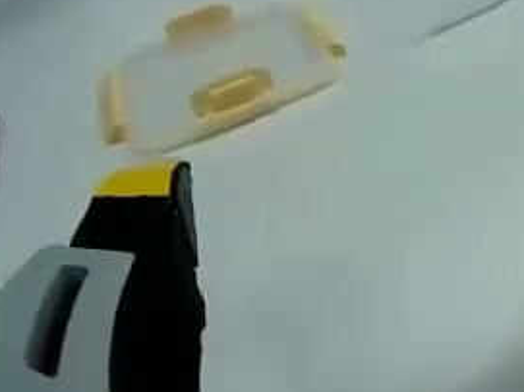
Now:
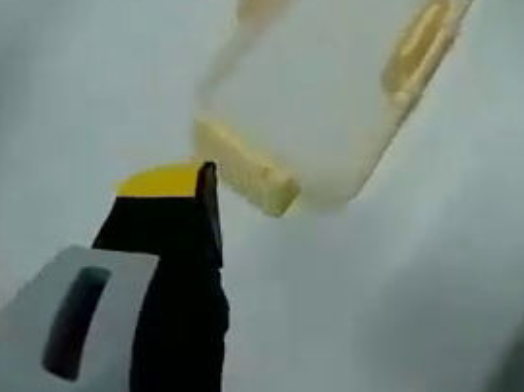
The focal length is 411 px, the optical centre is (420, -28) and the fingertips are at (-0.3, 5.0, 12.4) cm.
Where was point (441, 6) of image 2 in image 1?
[258, 80]
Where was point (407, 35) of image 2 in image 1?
[218, 84]
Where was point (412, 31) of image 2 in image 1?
[224, 83]
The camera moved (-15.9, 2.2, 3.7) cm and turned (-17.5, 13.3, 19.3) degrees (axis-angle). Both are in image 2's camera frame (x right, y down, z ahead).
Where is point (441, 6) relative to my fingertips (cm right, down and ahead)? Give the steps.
In image 1: (258, 80)
Lens distortion: significant, but it mostly cancels in the depth
With the camera's turn undone = (258, 80) rotated by (17.5, -13.3, -19.3) degrees = (178, 25)
Shift in x = 178 - 441 = -263 px
Pixels from centre = 178 - 420 = -242 px
Depth = (focal length * move right - pixels from centre * move ahead) / shift = (411 * (-15.9) - (-242) * 3.7) / (-263) = (-6534.9 - (-895.4)) / (-263) = -5639.5 / (-263) = 21.4 cm
Right of the camera = (x - centre x) * depth / focal length = (441 - 420) * 21.4 / 411 = 1.1 cm
Down from the camera = (y - centre y) * depth / focal length = (6 - (-28)) * 21.4 / 411 = 1.8 cm
Offset = (right, down, depth) - fingertips = (1.1, 1.8, 21.4) - (-0.3, 5.0, 12.4) = (1.4, -3.2, 9.0) cm
Would the fingertips close on that exact spot? no
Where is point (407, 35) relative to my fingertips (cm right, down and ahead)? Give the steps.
In image 1: (218, 84)
Lens distortion: too large to triangulate
Estimated depth ≈ 18.7 cm
Right of the camera = (x - centre x) * depth / focal length = (407 - 420) * 18.7 / 411 = -0.6 cm
Down from the camera = (y - centre y) * depth / focal length = (35 - (-28)) * 18.7 / 411 = 2.9 cm
Offset = (right, down, depth) - fingertips = (-0.6, 2.9, 18.7) - (-0.3, 5.0, 12.4) = (-0.3, -2.1, 6.3) cm
Would the fingertips close on that exact spot? no
